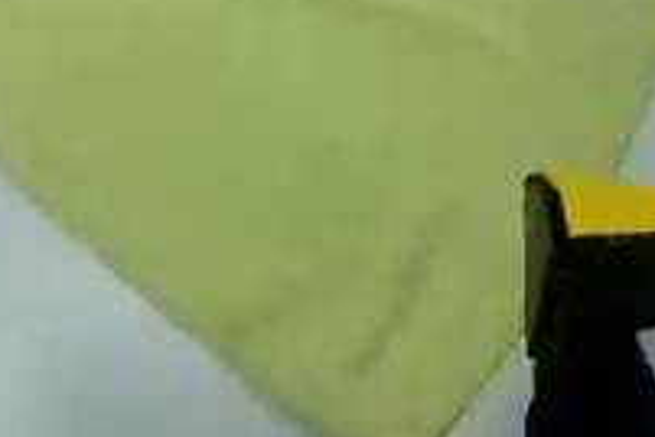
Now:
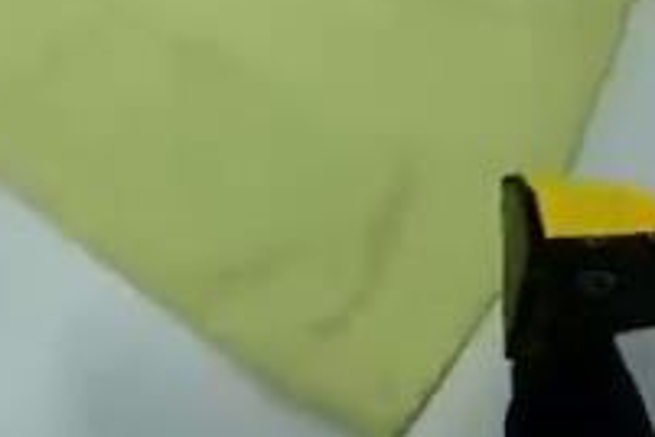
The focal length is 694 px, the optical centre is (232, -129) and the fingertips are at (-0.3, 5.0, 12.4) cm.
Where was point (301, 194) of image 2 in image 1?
[331, 233]
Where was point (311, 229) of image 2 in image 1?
[335, 268]
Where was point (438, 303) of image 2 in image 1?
[462, 344]
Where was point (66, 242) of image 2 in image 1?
[95, 263]
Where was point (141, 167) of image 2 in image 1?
[173, 195]
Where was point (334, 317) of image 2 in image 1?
[355, 356]
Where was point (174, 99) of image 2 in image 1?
[210, 130]
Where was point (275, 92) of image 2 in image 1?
[310, 132]
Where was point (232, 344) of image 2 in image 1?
[255, 376]
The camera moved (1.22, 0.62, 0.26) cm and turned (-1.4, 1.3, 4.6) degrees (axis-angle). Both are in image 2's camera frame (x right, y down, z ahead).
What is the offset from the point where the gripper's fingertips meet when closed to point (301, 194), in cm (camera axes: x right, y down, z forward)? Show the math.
In image 1: (331, 233)
Lens distortion: too large to triangulate
Depth ~ 17.0 cm
Right of the camera ~ 1.8 cm
Down from the camera ~ 8.6 cm
Offset = (right, down, depth) - fingertips = (1.8, 8.6, 17.0) - (-0.3, 5.0, 12.4) = (2.1, 3.6, 4.6) cm
Between the fingers? no
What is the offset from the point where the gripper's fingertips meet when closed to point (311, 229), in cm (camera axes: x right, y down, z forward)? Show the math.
In image 1: (335, 268)
Lens distortion: too large to triangulate
Depth ~ 16.1 cm
Right of the camera ~ 2.0 cm
Down from the camera ~ 9.2 cm
Offset = (right, down, depth) - fingertips = (2.0, 9.2, 16.1) - (-0.3, 5.0, 12.4) = (2.3, 4.2, 3.7) cm
Between the fingers? no
